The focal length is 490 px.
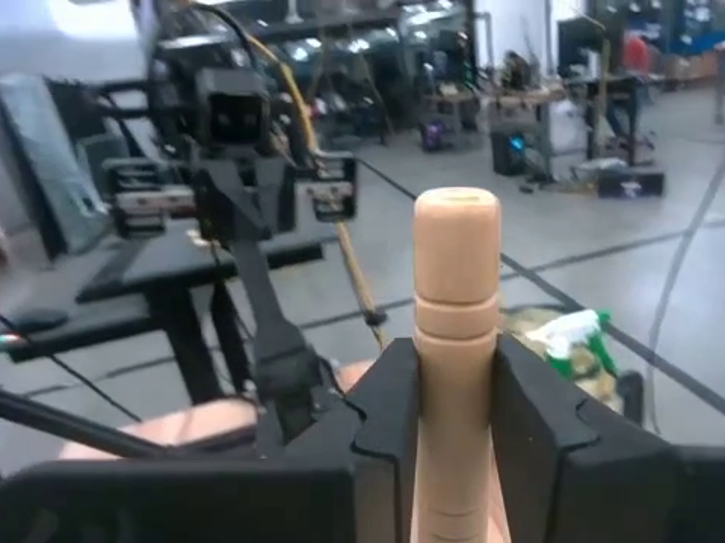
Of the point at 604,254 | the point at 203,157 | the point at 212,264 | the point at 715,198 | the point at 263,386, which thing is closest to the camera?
the point at 203,157

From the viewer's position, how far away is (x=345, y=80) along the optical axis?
6.14 m

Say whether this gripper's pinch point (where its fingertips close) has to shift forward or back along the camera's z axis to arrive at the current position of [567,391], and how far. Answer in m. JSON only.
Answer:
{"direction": "back", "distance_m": 0.033}

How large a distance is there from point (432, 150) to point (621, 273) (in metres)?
4.35

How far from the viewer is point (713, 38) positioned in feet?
19.20

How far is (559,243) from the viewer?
3339 millimetres

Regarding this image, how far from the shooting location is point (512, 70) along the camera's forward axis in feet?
17.39

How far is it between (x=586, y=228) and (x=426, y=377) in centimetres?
381.6

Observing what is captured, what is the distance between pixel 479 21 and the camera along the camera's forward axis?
5.76m

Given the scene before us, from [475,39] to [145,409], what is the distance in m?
5.45

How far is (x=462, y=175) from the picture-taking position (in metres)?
5.48

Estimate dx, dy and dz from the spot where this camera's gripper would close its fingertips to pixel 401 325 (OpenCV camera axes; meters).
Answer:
(0.200, 0.279, 2.600)

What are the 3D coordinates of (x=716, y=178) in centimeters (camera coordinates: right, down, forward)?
(309.2, -81.1, 399.9)

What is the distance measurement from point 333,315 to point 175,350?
1892mm

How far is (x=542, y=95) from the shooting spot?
4.75 m

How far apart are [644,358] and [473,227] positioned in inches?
92.41

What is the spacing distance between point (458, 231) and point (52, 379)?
324.2 centimetres

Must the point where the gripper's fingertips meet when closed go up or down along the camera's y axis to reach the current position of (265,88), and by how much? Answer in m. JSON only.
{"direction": "up", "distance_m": 0.158}

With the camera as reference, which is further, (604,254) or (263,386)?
(604,254)

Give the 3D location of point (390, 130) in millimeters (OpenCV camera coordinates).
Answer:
(379, -1844, 6393)

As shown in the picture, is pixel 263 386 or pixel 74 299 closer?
pixel 263 386

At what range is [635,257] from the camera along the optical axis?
2.96 metres

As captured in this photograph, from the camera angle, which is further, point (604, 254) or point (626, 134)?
point (626, 134)

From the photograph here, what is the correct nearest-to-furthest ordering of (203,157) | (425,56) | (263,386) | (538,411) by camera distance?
(538,411)
(203,157)
(263,386)
(425,56)

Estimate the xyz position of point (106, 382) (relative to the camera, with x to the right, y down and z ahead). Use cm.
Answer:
(-135.8, 59.4, 270.7)

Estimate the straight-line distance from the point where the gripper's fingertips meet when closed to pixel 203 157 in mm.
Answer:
312

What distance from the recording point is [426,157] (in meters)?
6.54
